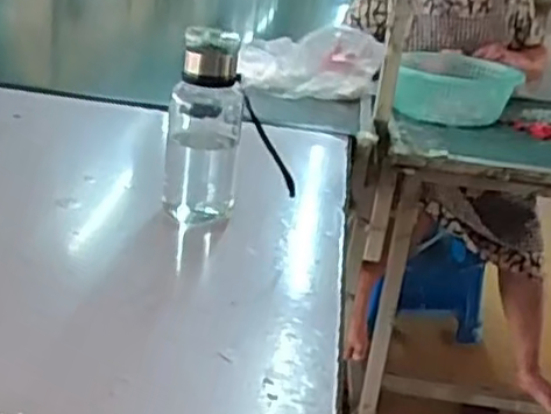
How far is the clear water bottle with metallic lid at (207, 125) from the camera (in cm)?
94.7
